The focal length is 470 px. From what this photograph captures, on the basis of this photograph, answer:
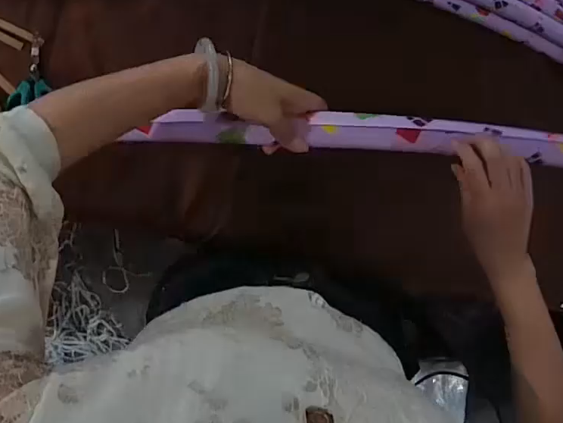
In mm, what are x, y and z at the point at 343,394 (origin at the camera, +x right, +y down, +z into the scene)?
(41, 109, 266)

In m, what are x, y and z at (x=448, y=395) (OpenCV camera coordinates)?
(0.366, 0.367, 0.871)

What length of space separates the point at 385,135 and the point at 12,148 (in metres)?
0.330

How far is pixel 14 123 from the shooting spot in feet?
0.924

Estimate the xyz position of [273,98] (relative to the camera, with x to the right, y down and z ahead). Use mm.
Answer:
(-5, -99, 404)

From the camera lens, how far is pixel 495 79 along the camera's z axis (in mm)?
942

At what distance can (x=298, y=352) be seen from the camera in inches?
11.07

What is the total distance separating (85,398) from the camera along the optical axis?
0.186 meters

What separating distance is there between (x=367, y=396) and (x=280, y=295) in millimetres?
142

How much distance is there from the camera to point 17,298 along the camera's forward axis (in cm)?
22.1

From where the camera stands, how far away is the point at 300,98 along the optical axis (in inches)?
16.61

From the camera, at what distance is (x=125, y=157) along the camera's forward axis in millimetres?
578

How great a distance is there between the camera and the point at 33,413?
166 millimetres

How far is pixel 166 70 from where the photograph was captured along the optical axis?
348 millimetres
